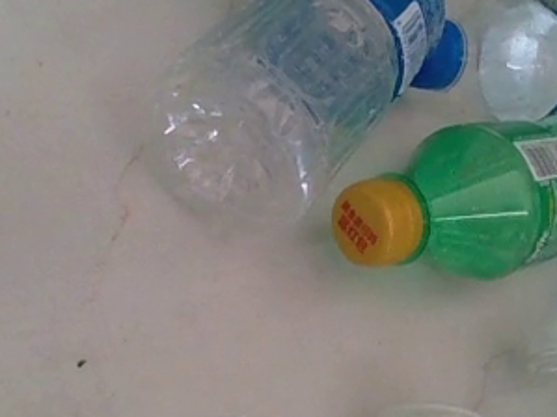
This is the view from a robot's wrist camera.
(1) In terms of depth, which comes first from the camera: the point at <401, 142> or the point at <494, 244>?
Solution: point at <494, 244>
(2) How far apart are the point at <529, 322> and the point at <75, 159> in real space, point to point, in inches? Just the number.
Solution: 8.3
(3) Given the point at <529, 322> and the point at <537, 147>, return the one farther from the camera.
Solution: point at <529, 322>
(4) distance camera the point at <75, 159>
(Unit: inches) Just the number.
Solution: 9.2
